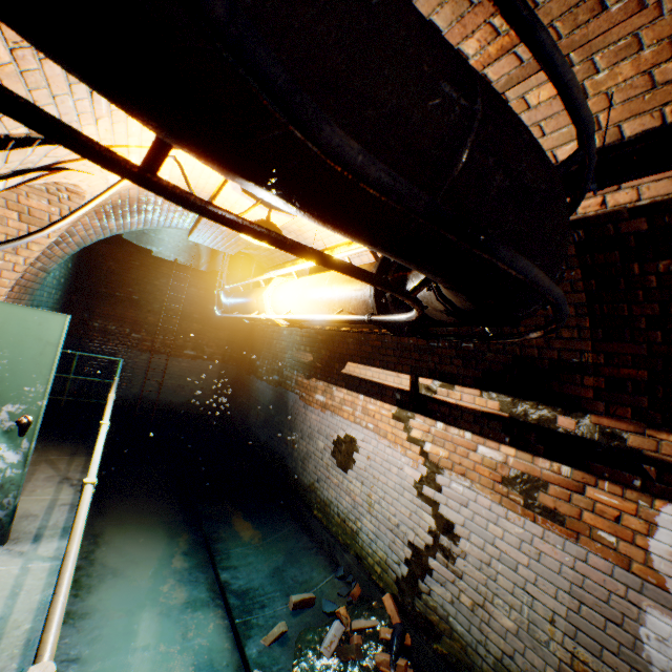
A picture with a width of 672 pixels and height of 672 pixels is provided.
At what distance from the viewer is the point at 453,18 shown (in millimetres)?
1397

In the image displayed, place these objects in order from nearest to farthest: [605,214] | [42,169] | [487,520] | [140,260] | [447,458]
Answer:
[605,214] → [42,169] → [487,520] → [447,458] → [140,260]

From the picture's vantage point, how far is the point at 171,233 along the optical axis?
2256 cm

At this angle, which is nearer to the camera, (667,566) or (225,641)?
(667,566)

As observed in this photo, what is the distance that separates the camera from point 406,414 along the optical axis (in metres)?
4.20

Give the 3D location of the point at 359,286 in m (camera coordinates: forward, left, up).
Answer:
(2.33, -0.16, 0.35)

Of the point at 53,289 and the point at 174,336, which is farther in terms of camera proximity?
the point at 174,336

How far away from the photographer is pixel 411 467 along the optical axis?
402 centimetres

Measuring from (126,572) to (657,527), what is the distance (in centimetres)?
554

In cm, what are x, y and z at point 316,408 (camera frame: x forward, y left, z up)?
(616, 36, -134)

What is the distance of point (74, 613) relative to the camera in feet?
11.8

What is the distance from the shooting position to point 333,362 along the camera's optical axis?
230 inches

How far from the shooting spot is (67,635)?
3340 mm

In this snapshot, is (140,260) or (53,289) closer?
(53,289)

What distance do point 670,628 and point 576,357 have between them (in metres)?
1.73

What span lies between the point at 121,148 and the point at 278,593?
513 cm

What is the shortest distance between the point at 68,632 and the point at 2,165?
14.1 feet

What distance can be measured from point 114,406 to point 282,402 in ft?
16.9

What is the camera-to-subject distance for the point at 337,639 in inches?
140

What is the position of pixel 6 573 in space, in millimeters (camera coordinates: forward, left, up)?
(2713, 2658, -1920)

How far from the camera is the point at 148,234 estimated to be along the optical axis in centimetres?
2216

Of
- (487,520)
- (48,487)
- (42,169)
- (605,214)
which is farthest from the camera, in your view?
(48,487)

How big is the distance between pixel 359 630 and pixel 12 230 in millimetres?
5394
